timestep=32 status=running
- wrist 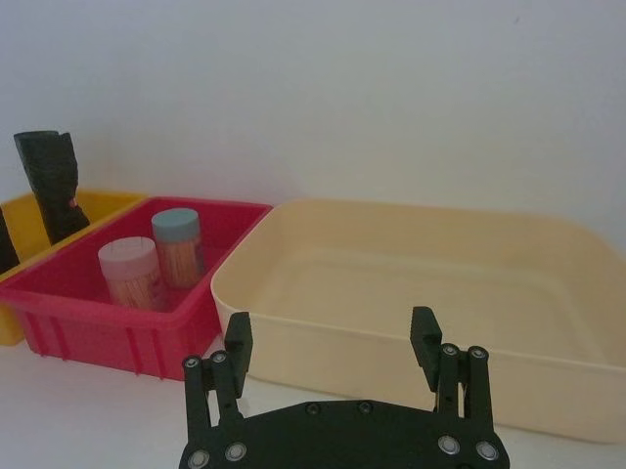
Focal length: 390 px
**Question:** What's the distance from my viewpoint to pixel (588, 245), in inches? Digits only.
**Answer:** 16.3

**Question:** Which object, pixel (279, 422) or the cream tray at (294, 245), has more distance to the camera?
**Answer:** cream tray at (294, 245)

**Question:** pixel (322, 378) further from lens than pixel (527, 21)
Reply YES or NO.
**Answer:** NO.

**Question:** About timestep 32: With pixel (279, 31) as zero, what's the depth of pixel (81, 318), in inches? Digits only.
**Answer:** -4.7

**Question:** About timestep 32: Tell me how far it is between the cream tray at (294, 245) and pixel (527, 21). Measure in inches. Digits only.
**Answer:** 13.6

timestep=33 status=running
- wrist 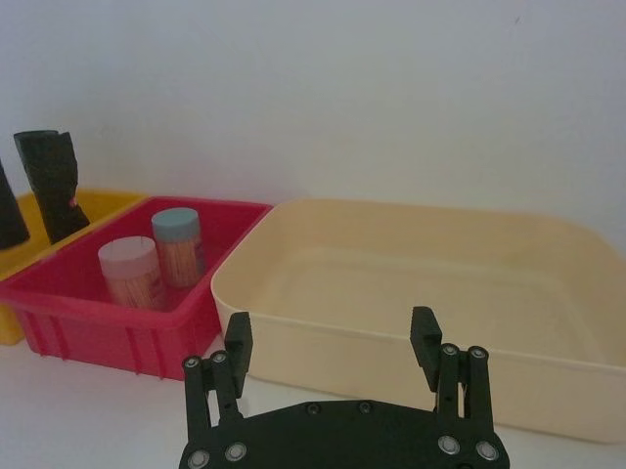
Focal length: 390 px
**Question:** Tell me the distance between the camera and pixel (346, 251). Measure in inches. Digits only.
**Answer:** 19.9

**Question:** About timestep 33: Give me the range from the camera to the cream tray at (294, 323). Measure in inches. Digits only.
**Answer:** 11.0

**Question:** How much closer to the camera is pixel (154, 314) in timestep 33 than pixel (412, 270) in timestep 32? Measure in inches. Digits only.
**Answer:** 6.8

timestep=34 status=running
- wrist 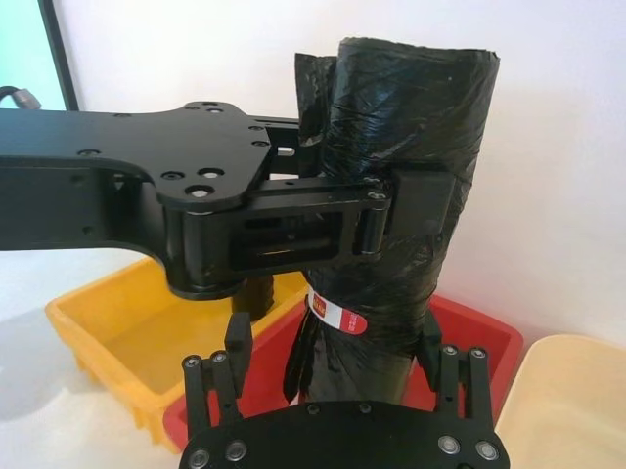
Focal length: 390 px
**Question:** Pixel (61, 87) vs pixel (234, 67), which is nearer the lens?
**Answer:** pixel (234, 67)

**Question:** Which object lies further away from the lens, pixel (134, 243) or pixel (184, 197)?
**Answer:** pixel (134, 243)

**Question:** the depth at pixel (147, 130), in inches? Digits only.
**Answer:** 5.0

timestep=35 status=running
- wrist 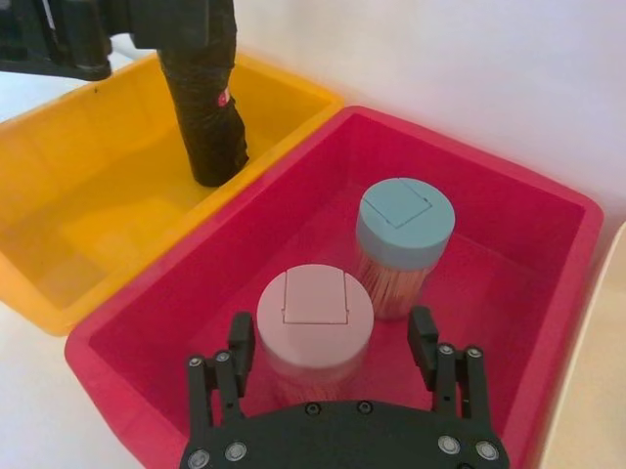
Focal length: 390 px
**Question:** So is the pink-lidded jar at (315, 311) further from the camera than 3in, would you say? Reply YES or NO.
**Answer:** YES.

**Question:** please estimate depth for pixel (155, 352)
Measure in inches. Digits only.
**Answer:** 8.5

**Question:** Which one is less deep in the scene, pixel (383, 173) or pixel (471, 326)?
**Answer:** pixel (471, 326)

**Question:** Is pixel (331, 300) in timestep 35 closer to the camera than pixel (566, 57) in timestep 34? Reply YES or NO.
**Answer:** YES.

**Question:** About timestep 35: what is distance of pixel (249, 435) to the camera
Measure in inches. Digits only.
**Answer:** 4.0

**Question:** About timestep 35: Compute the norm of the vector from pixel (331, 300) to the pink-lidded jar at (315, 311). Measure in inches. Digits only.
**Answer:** 0.3

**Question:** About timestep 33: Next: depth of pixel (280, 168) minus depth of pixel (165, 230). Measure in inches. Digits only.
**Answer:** 3.9

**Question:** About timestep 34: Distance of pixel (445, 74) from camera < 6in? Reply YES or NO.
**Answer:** YES.

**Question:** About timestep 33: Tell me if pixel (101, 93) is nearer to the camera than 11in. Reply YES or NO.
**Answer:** NO.

